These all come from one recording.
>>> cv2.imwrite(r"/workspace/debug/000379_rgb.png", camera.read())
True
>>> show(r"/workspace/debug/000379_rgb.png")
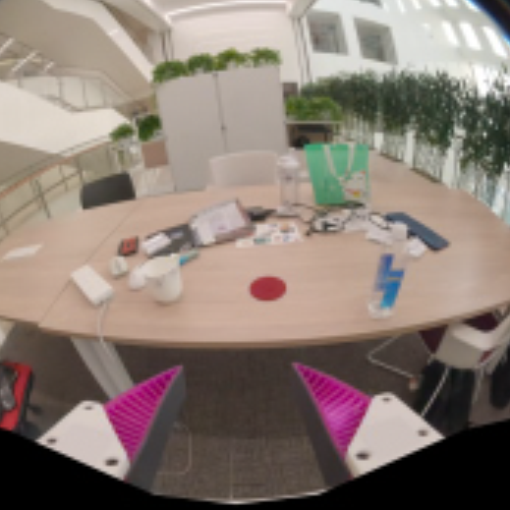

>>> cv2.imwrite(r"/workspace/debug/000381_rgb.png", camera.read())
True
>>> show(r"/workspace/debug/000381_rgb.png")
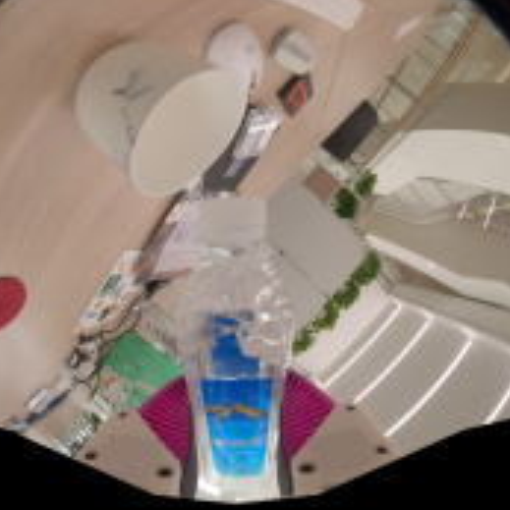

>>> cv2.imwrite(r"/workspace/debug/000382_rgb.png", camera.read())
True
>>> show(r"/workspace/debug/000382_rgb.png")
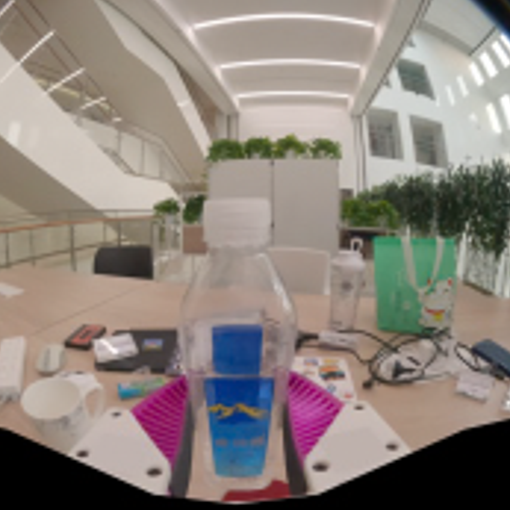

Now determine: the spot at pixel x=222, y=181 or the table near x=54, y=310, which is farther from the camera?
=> the spot at pixel x=222, y=181
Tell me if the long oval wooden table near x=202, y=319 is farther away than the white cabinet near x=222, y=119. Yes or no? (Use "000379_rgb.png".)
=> no
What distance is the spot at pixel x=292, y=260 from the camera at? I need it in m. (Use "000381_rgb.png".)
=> approx. 2.95 m
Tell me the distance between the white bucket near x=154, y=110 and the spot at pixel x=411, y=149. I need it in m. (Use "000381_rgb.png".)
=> approx. 4.67 m
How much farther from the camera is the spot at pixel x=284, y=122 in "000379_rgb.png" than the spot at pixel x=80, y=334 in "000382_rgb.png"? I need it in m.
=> 2.40 m
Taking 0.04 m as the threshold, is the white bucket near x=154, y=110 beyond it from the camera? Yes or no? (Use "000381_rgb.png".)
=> yes
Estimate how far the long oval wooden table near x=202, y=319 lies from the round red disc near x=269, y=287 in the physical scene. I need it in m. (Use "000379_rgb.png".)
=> approx. 0.18 m
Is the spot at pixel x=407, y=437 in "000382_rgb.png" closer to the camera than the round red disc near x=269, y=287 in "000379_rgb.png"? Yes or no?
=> yes
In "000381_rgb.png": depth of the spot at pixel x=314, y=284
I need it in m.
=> approx. 2.93 m
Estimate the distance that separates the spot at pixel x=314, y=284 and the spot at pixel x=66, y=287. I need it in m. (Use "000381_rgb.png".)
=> approx. 2.83 m
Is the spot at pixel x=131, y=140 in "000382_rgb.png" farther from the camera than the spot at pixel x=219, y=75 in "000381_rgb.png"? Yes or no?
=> yes
